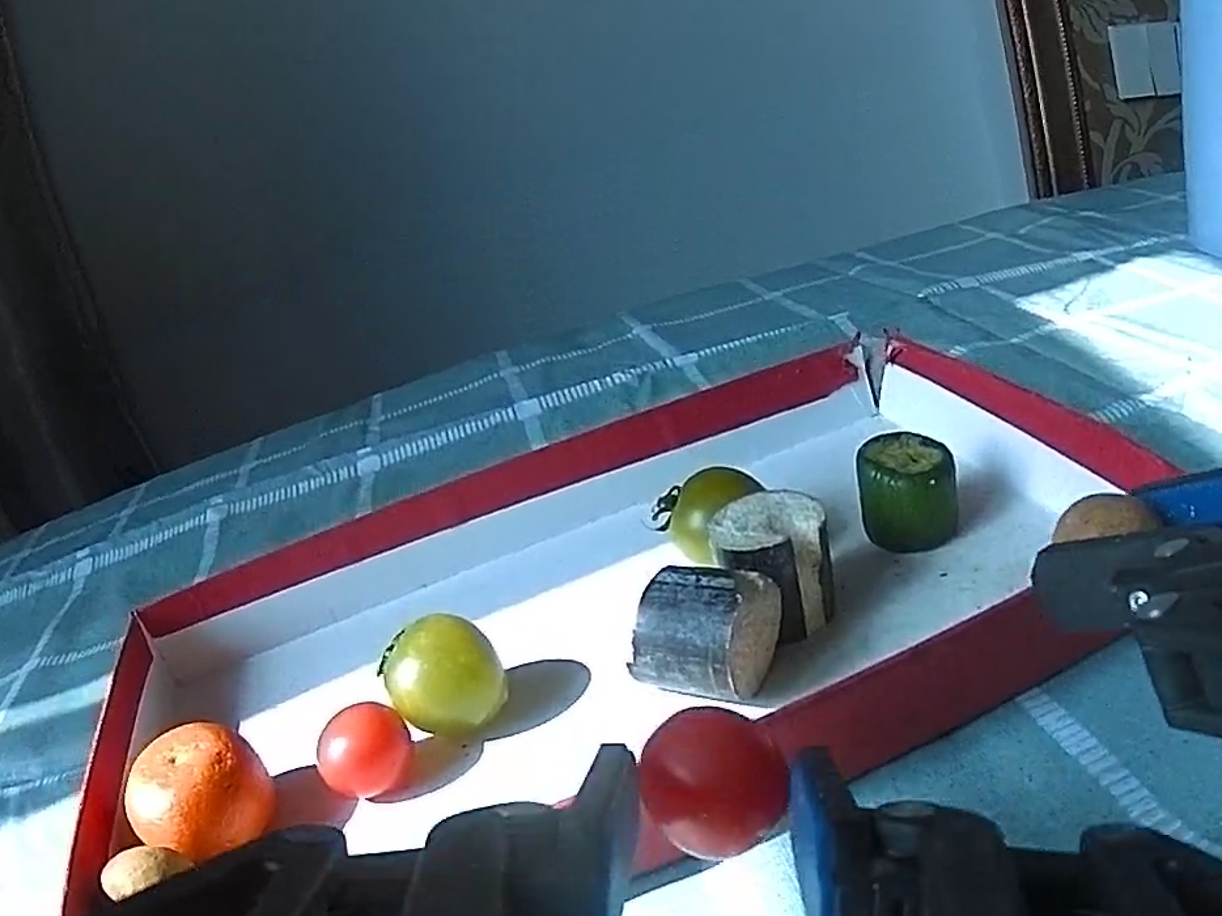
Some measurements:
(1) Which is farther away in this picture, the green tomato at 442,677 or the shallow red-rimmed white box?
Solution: The shallow red-rimmed white box
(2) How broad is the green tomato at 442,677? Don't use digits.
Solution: Four centimetres
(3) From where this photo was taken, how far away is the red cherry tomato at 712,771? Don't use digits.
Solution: Fifteen centimetres
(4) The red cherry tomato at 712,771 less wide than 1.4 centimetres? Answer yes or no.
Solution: No
